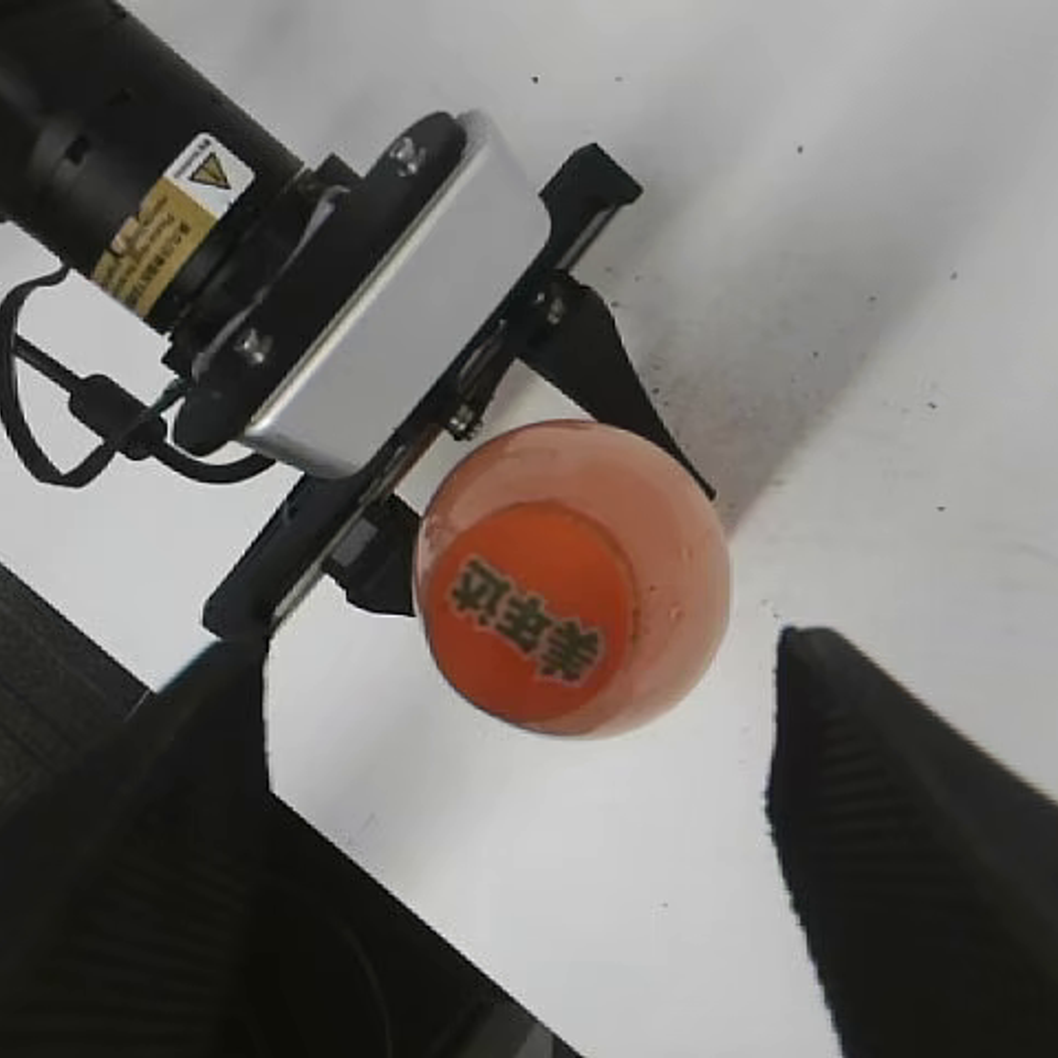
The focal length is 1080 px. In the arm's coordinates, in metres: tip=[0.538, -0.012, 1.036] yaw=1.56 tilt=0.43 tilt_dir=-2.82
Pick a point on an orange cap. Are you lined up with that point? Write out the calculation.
Orange cap: at (530, 596)
Where the gripper would land: (544, 677)
Offset right in the image ≈ -0.002 m
Offset up in the image ≈ 0.010 m
Image right, in the arm's axes = (cos(yaw), sin(yaw)) = (cos(1.56), sin(1.56)) = (0.011, 1.000)
Image up, in the arm's axes = (-sin(yaw), cos(yaw)) = (-1.000, 0.011)
Move = offset right × image right + offset up × image up = -0.002 × (0.011, 1.000) + 0.010 × (-1.000, 0.011) = (-0.010, -0.002) m
Goal = tip + move = (0.538, -0.012) + (-0.010, -0.002) = (0.528, -0.014) m
Distance to move = √((-0.010)² + (-0.002)²) = 0.010 m
Lined up (within 0.02 m)? 0.010 < 0.02, so yes
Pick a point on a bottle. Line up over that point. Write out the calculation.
Bottle: at (574, 585)
Where the gripper would land: (544, 677)
Offset right in the image ≈ 0.004 m
Offset up in the image ≈ 0.012 m
Image right, in the arm's axes = (cos(yaw), sin(yaw)) = (cos(1.56), sin(1.56)) = (0.011, 1.000)
Image up, in the arm's axes = (-sin(yaw), cos(yaw)) = (-1.000, 0.011)
Move = offset right × image right + offset up × image up = 0.004 × (0.011, 1.000) + 0.012 × (-1.000, 0.011) = (-0.012, 0.004) m
Goal = tip + move = (0.538, -0.012) + (-0.012, 0.004) = (0.526, -0.008) m
Distance to move = √((-0.012)² + 0.004²) = 0.013 m
Lined up already (within 0.02 m)? 0.013 < 0.02, so yes
